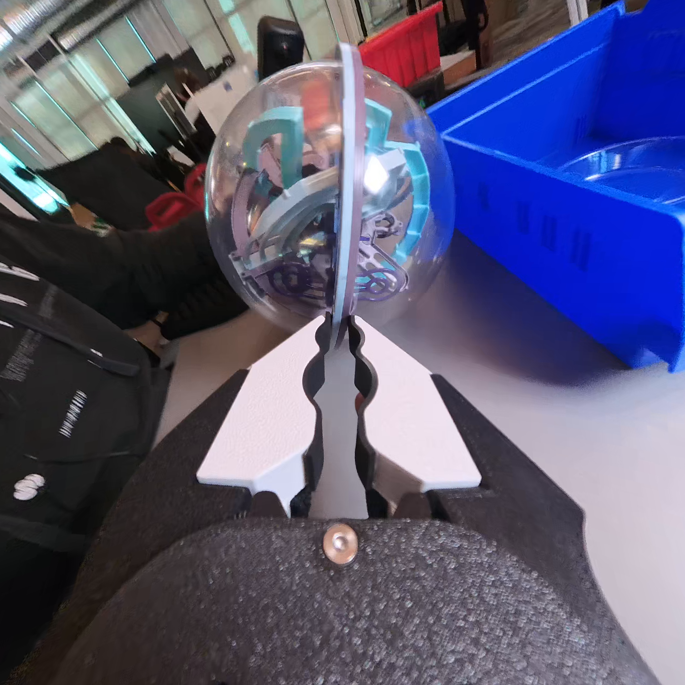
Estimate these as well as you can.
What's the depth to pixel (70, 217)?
154.5 in or so.

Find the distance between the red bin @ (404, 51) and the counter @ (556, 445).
The distance is about 35.0 in.

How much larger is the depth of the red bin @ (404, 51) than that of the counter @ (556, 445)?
My estimate is 20.2 in.

